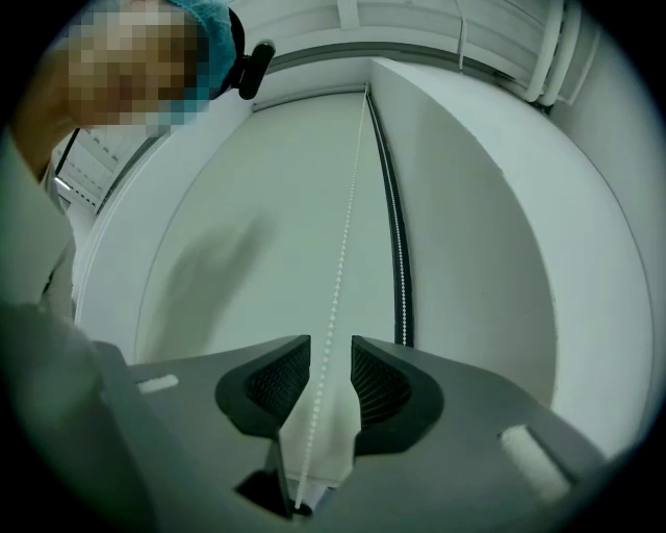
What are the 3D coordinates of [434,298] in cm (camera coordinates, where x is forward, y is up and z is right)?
(19.2, -4.8, 13.6)

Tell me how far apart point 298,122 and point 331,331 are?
2.554ft

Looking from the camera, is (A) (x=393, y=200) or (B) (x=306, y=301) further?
(A) (x=393, y=200)

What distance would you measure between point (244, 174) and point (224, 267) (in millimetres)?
320

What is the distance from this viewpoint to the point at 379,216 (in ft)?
0.998

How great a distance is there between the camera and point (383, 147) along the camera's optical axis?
393 mm

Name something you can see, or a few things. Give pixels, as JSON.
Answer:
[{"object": "chain", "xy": [330, 334]}]

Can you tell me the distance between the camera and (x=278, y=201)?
353mm

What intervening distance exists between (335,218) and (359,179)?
12.6 centimetres

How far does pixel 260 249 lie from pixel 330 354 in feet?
0.787

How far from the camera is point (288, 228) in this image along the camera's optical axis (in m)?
0.318

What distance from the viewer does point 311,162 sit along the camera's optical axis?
15.55 inches

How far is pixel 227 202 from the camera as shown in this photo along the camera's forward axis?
0.385 metres

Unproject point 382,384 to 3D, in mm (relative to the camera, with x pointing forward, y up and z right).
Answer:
(64, -59, 23)

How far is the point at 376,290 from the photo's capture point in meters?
0.252

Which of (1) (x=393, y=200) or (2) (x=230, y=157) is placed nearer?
(1) (x=393, y=200)

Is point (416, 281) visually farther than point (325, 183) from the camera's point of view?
No

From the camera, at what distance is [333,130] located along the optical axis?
1.509ft
